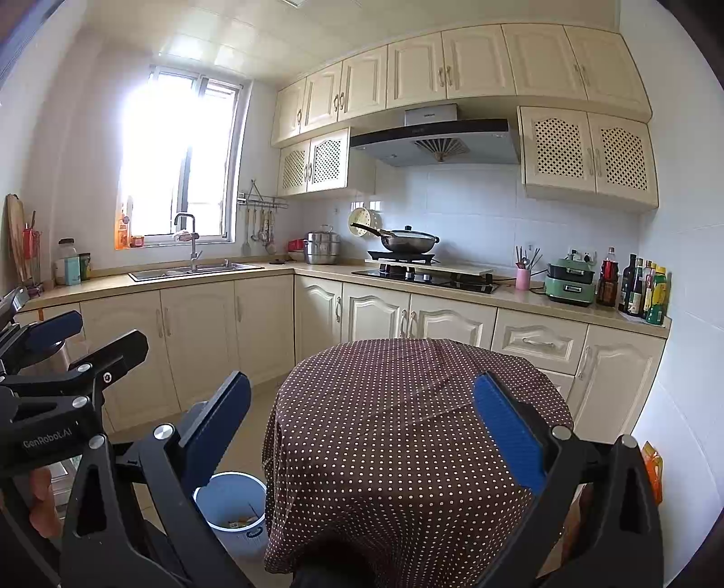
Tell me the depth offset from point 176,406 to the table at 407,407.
-72.3 centimeters.
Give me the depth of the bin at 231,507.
68.4 centimeters.
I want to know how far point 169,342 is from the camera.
112.1 centimeters.
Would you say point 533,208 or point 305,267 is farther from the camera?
Point 305,267.
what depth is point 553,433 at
6.5 centimeters.
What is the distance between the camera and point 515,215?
142.2 centimeters.
